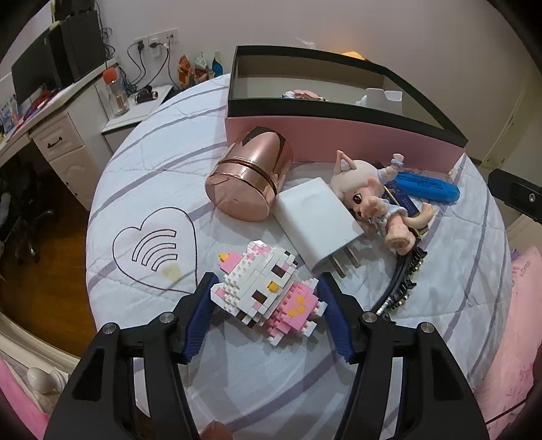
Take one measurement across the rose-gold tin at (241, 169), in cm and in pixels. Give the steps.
Physical size ≈ 3.9 cm
Opposite edges: (219, 161), (278, 183)
Apparent size = sqrt((278 - 219)^2 + (183 - 161)^2) = 63 px
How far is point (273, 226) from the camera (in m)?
0.14
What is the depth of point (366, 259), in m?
0.13
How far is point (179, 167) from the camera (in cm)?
16.6
